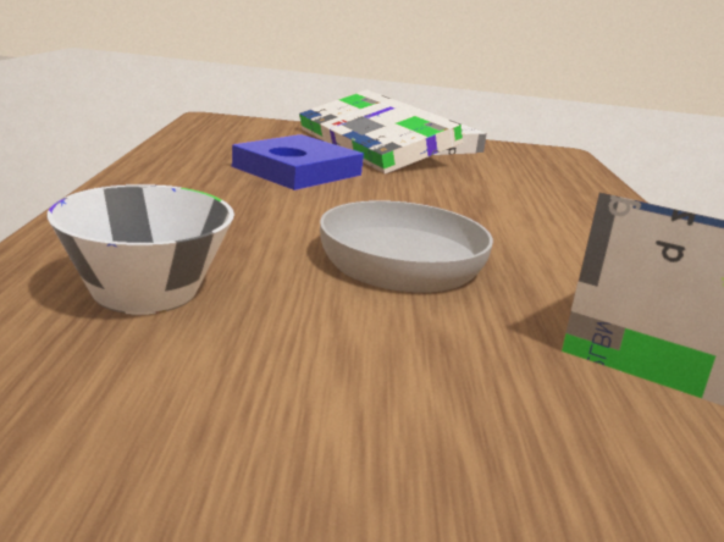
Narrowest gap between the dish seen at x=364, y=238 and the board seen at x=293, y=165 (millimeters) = 87 mm
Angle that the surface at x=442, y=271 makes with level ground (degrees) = 82 degrees
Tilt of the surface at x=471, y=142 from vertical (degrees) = 0 degrees
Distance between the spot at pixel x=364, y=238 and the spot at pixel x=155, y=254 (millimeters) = 151 mm
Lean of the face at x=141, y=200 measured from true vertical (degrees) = 22 degrees
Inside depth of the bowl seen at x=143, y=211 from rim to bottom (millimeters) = 32 mm
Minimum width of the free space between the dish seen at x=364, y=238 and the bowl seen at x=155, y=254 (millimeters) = 58 mm
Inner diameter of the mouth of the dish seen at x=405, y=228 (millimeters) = 91 mm
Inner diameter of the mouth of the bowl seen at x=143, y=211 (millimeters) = 76 mm
